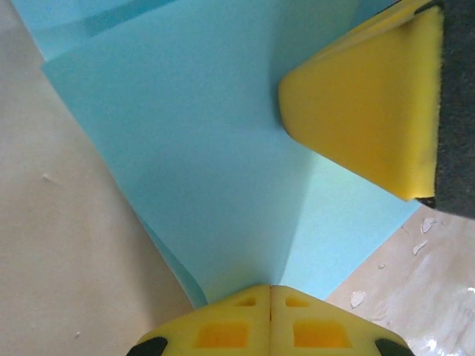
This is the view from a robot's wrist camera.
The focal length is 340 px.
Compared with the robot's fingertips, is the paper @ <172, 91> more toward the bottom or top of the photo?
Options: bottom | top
top

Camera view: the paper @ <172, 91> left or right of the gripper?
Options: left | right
left

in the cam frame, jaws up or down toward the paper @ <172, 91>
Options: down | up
up

